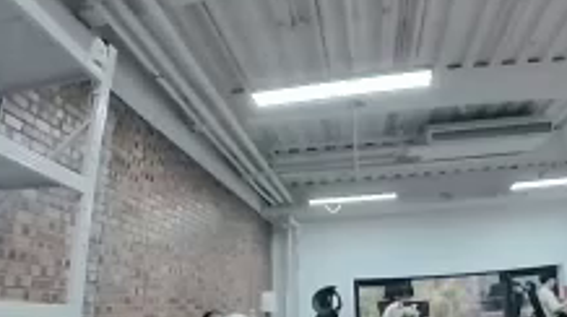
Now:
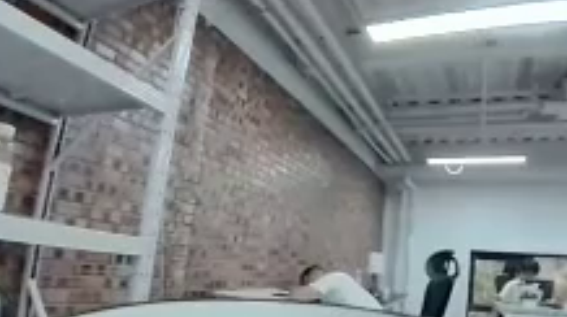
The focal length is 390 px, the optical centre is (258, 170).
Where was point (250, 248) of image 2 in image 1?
[151, 298]
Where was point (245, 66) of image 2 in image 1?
[140, 126]
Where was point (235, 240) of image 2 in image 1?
[136, 292]
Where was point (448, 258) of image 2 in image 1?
[332, 293]
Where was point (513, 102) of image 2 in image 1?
[382, 147]
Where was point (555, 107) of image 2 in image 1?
[419, 150]
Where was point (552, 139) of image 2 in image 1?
[419, 174]
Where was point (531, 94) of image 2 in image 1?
[398, 140]
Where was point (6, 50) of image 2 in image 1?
out of view
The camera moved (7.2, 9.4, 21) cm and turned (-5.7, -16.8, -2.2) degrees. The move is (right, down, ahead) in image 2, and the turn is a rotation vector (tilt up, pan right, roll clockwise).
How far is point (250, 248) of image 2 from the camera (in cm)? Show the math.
Same point in image 1: (151, 298)
Lens distortion: too large to triangulate
Depth by eye ~ 255.0 cm
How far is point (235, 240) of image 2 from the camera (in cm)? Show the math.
Same point in image 1: (136, 292)
Lens distortion: too large to triangulate
Depth by eye ~ 240.4 cm
